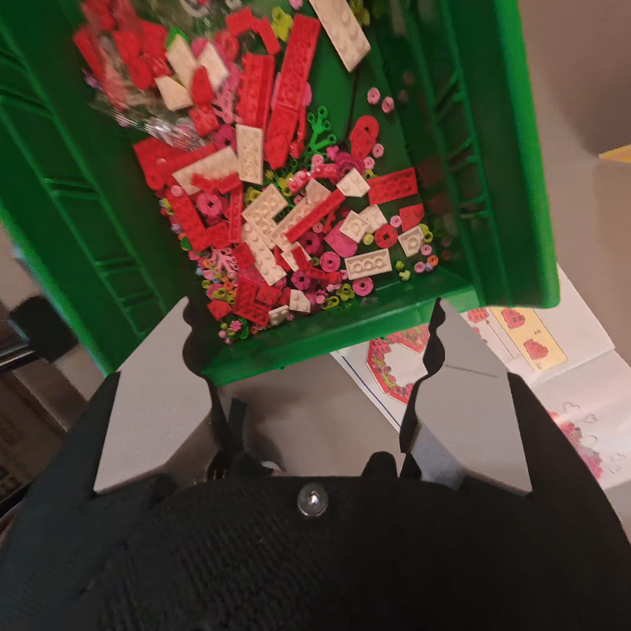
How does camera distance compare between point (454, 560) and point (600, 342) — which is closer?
point (454, 560)

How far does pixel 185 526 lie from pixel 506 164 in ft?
0.457

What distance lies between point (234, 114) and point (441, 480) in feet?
0.741

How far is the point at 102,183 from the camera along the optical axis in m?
0.169

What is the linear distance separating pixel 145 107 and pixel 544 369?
0.350m

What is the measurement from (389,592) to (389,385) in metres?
0.198

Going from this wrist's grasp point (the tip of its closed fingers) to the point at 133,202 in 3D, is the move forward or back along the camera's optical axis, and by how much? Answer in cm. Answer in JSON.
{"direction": "forward", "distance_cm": 3.3}

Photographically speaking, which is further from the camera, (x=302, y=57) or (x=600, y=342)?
(x=600, y=342)

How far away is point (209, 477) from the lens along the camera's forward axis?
0.224 metres

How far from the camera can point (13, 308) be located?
0.269 metres

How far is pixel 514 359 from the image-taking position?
0.207 metres

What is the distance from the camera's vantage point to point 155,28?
16.3 centimetres

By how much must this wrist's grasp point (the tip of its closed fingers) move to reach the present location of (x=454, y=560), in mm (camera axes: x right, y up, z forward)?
(23, -53, -111)

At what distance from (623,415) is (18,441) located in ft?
7.470

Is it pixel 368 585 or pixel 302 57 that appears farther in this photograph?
pixel 302 57

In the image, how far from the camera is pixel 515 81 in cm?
8.1

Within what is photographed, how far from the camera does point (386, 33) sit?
14.3cm

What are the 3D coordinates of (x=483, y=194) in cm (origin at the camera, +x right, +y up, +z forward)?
(7.1, 5.2, 11.2)

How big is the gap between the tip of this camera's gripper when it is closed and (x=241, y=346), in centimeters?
9.6

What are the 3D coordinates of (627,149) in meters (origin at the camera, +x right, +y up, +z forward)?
(0.168, 0.090, 0.143)

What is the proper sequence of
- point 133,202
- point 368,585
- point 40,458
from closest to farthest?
1. point 368,585
2. point 133,202
3. point 40,458

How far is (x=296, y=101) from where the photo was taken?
16.8 cm

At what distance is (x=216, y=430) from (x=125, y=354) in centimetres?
11.6

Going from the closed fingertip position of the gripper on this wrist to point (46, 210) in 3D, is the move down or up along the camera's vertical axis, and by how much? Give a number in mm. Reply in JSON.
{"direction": "up", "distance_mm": 41}

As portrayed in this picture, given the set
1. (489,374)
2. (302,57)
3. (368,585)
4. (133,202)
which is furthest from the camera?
(133,202)

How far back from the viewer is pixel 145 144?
0.192 meters

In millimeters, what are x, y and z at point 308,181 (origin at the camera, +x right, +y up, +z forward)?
(-5, 91, 180)
